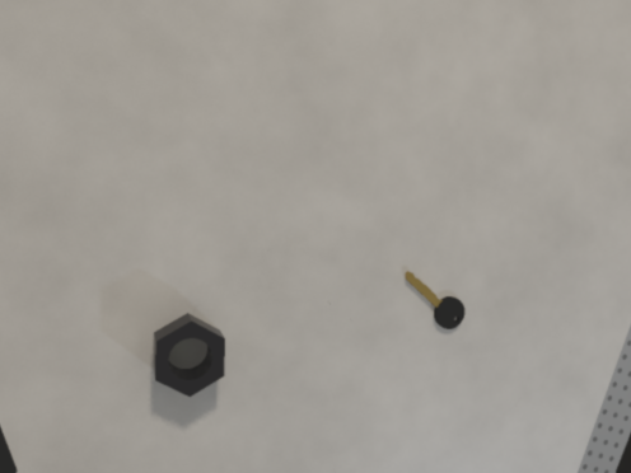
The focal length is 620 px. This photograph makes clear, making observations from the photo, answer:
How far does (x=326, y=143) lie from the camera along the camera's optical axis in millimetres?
383

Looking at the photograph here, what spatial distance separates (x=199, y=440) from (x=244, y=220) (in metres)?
0.14

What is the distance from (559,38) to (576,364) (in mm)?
235

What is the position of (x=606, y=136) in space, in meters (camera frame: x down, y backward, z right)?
(-0.072, -0.446, 0.209)

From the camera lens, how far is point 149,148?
353 mm

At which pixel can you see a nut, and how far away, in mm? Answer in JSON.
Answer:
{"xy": [197, 373], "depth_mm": 362}

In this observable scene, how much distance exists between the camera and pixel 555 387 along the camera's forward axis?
1.497 ft

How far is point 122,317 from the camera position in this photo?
358 mm

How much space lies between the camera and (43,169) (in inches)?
13.30

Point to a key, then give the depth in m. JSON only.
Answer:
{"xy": [442, 305], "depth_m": 0.416}

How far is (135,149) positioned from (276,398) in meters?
0.17

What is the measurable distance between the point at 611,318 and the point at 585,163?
120 millimetres

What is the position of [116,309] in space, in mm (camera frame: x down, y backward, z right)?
(42, -357, -113)

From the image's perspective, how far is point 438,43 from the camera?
1.307ft

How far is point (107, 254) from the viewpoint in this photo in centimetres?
35.2

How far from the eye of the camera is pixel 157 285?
0.36m
